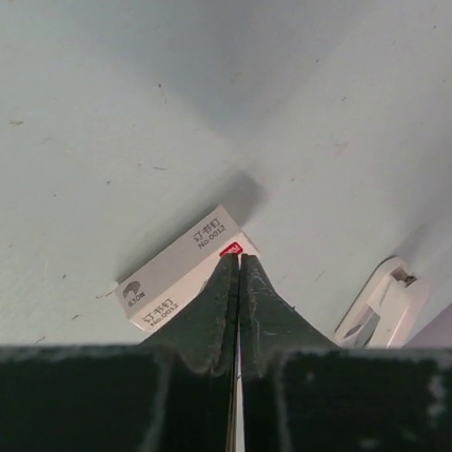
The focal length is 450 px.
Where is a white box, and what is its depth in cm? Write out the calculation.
Location: (164, 285)
Opposite edges: (125, 315), (239, 229)
Apparent size = √((239 - 125)² + (315 - 229)²) = 143 px
Real size ≈ 5.3 cm
Distance = focal length × real size / apparent size = 450 × 5.3 / 143 = 16.7 cm
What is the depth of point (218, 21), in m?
0.125
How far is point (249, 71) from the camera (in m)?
0.143
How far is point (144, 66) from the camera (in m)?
0.121
